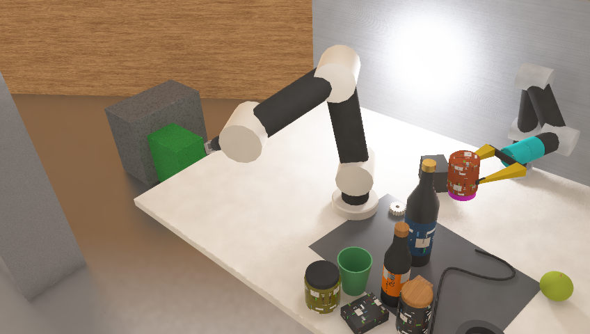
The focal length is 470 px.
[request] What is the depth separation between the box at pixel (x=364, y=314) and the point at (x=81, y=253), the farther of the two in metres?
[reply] 1.29
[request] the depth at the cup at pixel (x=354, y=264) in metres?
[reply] 1.14
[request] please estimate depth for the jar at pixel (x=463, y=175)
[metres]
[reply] 1.09
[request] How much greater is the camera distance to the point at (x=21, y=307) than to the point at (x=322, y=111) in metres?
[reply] 0.32
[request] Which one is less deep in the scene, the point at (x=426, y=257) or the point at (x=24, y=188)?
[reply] point at (x=426, y=257)
